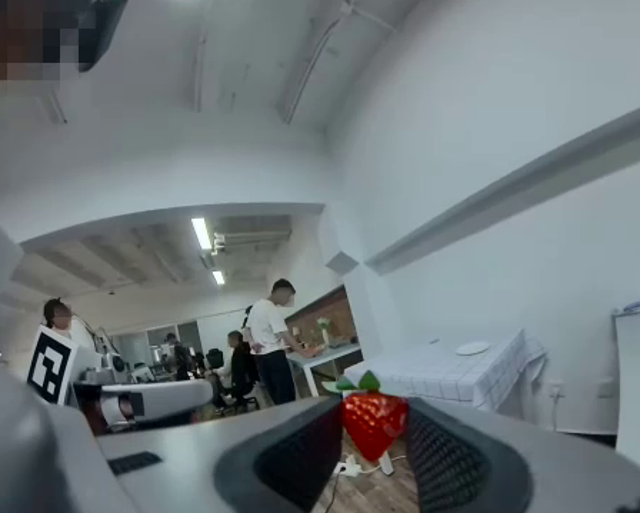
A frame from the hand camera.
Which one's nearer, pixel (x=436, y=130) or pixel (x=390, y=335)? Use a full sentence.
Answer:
Depth-wise, of pixel (x=436, y=130) and pixel (x=390, y=335), the nearer is pixel (x=436, y=130).
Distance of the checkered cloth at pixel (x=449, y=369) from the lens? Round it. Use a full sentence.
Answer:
From where the picture was taken, the checkered cloth at pixel (x=449, y=369) is about 61 cm away.
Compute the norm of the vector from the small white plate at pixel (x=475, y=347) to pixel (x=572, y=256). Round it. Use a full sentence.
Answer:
The direct distance between the small white plate at pixel (x=475, y=347) and pixel (x=572, y=256) works out to 62 cm.
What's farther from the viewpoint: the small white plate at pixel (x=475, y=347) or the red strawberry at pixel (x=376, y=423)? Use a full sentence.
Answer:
Checking the small white plate at pixel (x=475, y=347) against the red strawberry at pixel (x=376, y=423), the farther from the camera turns out to be the small white plate.
